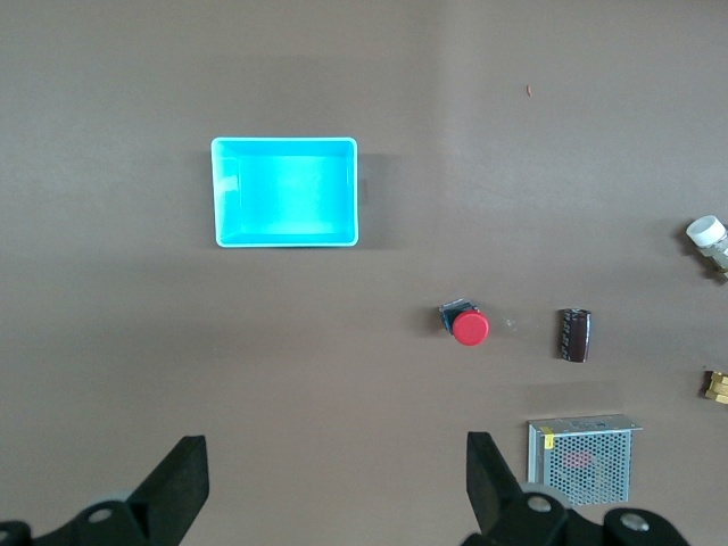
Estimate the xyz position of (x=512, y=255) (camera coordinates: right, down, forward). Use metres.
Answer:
(0.176, -0.027, 0.534)

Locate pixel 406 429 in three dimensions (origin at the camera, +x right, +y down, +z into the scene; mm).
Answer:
(50, 193, 560)

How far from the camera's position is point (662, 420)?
0.576 m

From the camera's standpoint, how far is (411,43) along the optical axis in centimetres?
49.2

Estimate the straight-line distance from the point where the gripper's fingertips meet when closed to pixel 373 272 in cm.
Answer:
37.2

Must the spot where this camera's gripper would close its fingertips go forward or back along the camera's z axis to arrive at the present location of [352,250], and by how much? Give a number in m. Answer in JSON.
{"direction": "forward", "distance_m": 0.360}

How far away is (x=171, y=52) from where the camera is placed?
1.582ft

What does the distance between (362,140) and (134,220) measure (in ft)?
0.913

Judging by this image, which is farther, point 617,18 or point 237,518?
point 237,518

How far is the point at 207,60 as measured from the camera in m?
0.485

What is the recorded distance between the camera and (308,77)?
1.619 feet

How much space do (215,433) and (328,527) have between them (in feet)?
0.635

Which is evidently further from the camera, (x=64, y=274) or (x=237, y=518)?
(x=237, y=518)

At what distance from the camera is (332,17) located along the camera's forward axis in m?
0.484

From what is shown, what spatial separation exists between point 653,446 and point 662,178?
350 mm

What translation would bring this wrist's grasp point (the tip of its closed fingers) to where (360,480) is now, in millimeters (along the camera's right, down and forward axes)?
(1, 200, 403)

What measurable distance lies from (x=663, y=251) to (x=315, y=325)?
0.440m

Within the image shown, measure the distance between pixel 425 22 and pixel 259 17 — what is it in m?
0.184

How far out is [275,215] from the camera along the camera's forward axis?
1.688 ft

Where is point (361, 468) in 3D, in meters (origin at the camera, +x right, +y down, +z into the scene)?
(-0.008, 0.245, 0.565)

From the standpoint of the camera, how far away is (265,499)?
0.566 m

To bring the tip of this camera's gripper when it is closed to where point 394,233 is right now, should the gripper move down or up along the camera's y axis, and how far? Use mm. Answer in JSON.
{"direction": "up", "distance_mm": 115}

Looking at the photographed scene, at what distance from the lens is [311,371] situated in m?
0.543

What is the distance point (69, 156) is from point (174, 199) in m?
0.124

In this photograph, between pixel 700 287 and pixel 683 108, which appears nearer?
pixel 683 108
